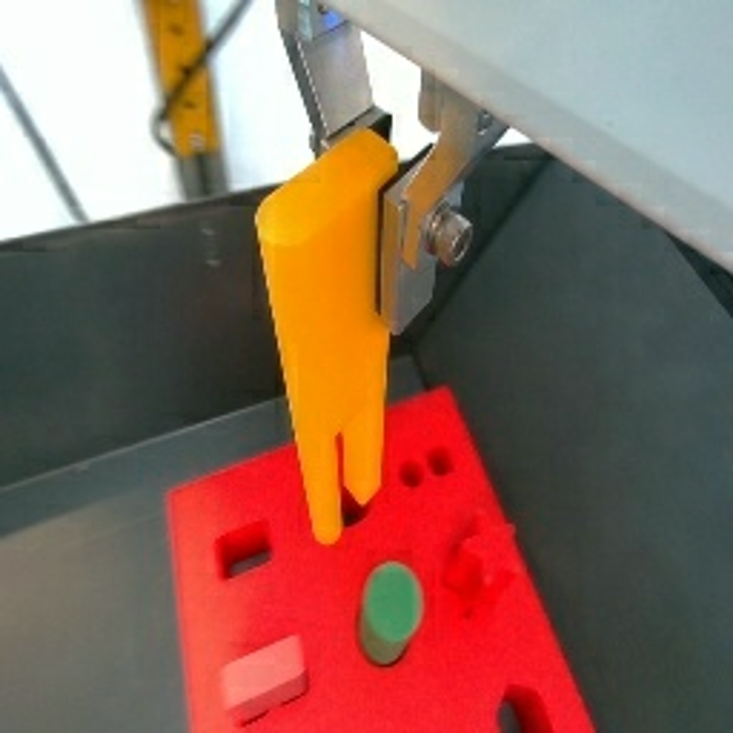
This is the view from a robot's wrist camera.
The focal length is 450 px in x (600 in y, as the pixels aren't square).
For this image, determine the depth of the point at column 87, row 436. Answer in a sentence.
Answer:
I'd say 368mm.
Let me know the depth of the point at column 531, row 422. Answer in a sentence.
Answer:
It's about 360mm away.
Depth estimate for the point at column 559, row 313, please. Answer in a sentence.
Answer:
I'd estimate 358mm.
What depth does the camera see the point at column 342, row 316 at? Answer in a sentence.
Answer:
It's 141mm away.
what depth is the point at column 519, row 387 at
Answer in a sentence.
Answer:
The camera is 371mm from the point at column 519, row 387.
